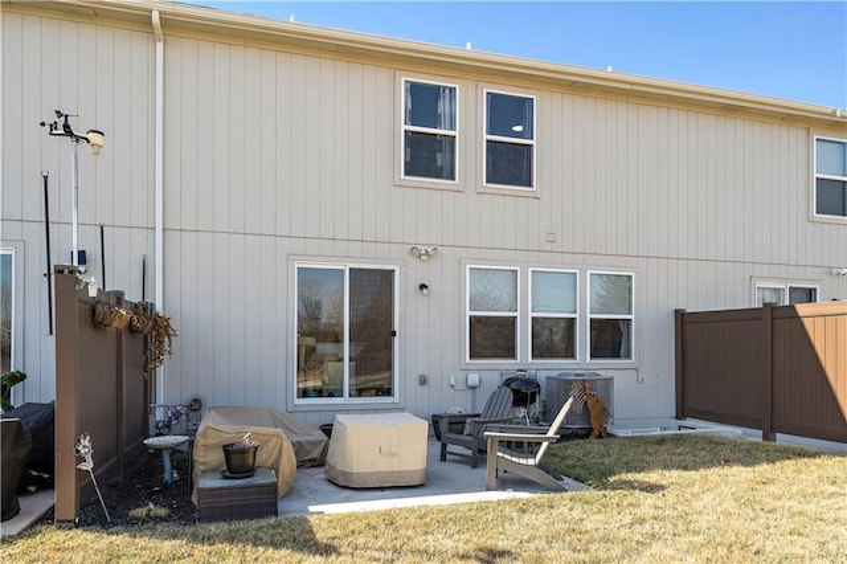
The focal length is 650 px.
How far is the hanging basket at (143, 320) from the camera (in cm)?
642.6
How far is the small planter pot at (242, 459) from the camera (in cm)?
487.1
